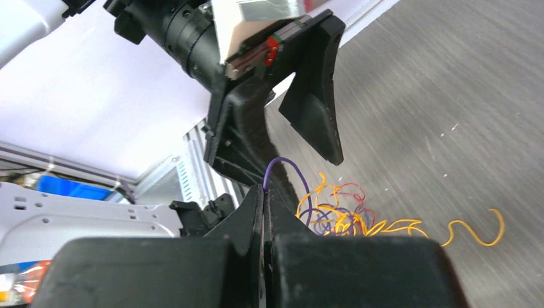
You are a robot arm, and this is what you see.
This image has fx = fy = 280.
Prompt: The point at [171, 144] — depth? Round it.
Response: approximately 69 cm

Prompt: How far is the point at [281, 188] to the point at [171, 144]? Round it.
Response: approximately 55 cm

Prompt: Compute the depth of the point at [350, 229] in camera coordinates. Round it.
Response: approximately 39 cm

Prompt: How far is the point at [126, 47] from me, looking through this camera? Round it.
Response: approximately 47 cm

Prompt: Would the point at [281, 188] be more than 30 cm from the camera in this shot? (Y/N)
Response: N

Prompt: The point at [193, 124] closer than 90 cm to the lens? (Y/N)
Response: Y

